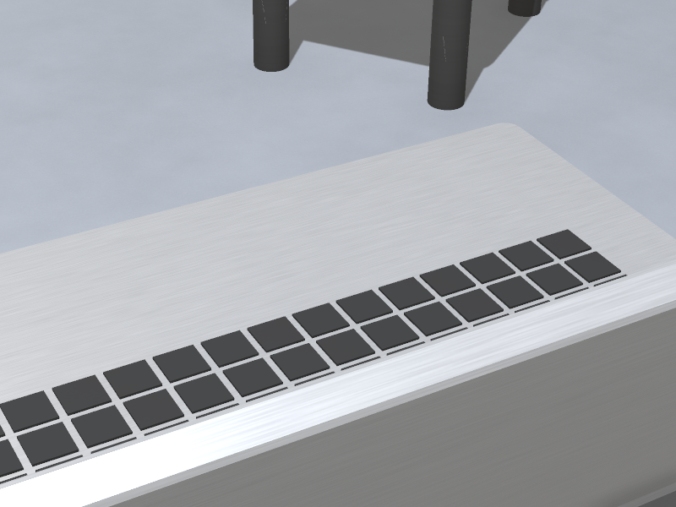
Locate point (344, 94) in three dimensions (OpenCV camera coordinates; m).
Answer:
(0.003, -0.081, 0.710)

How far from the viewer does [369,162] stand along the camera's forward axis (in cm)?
62.7

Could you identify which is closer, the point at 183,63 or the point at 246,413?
the point at 246,413

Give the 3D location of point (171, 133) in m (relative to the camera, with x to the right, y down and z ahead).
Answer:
(-0.080, -0.058, 0.671)

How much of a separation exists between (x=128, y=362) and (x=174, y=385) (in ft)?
0.07

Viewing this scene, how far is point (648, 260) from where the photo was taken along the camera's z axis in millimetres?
563

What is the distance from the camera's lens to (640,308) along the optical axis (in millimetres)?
230

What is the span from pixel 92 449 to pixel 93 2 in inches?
15.91

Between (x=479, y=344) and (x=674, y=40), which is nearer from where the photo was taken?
(x=479, y=344)

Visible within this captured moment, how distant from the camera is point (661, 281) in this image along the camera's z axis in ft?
0.77

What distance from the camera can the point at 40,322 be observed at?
521 millimetres

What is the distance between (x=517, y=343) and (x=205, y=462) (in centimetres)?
5.5

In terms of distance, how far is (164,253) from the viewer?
56.1 cm

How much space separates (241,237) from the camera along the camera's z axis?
573 millimetres

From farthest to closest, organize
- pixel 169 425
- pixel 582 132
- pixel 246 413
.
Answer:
pixel 582 132 → pixel 169 425 → pixel 246 413

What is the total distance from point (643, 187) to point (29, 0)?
0.38 meters

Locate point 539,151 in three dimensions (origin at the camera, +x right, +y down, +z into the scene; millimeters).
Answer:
(93, -47, 638)

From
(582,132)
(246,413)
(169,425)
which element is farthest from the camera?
(582,132)

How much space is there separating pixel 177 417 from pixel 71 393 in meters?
0.04

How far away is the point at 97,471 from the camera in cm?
19.2

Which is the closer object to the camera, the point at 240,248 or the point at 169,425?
the point at 169,425

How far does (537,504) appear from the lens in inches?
14.51

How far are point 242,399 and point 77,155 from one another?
21.2cm
